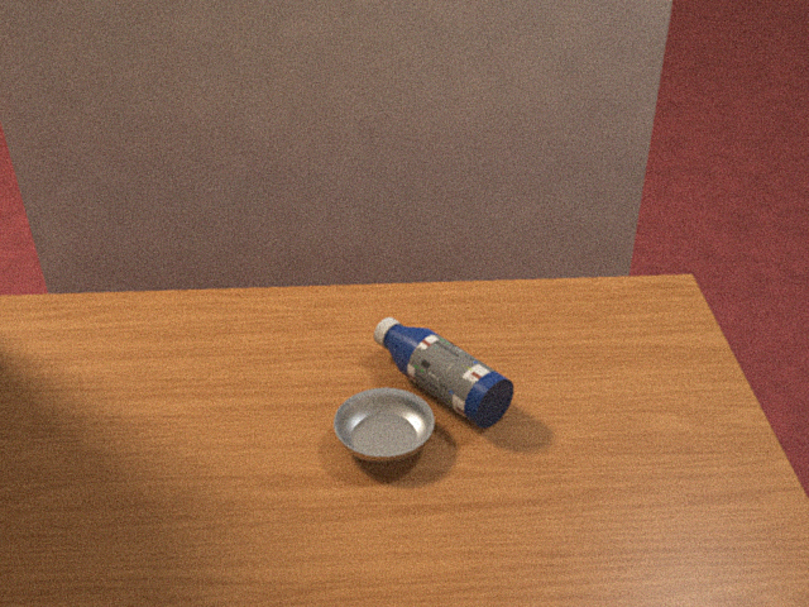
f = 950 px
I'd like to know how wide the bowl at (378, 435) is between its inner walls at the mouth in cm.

8.8

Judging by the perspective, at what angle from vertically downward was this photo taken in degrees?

54

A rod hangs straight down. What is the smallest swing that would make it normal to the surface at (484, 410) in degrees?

89

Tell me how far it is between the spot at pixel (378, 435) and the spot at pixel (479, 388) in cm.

10.2

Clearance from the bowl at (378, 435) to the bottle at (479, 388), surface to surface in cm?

1.7

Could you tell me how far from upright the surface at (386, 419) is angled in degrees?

89

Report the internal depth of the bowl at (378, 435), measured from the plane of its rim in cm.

1.8

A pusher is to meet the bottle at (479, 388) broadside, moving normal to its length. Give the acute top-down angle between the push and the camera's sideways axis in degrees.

42

